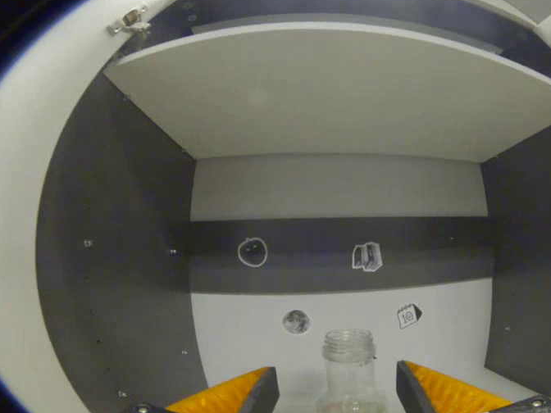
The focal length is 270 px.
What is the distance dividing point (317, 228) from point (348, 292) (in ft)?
0.39

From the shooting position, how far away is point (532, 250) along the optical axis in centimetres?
23.0

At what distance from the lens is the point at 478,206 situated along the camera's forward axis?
0.35m

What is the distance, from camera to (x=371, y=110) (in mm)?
271

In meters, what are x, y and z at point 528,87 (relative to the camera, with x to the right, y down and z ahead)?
(0.243, -0.159, 0.148)

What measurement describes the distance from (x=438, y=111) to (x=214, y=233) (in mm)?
363

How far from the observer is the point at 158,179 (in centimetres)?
31.4

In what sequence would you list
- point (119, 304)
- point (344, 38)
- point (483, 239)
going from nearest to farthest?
point (344, 38), point (119, 304), point (483, 239)

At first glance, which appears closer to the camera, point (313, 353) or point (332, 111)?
point (332, 111)

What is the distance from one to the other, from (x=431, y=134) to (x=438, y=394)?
0.35 meters

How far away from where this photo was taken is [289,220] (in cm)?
38.9

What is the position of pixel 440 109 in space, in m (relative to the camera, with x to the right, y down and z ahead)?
(0.181, -0.137, 0.241)

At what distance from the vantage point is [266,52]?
0.624 feet

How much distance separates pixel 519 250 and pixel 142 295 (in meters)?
0.52

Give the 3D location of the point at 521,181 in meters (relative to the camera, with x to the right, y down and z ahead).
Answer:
(0.355, -0.058, 0.261)

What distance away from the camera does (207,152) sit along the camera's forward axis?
0.41 metres

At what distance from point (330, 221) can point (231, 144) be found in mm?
197

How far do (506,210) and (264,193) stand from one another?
393 mm

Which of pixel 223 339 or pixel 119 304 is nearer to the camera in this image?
pixel 119 304

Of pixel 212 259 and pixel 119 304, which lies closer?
pixel 119 304

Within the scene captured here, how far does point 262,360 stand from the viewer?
34.6cm

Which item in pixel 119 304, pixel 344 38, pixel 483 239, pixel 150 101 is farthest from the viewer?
pixel 483 239

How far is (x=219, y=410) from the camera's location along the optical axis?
0.284 feet
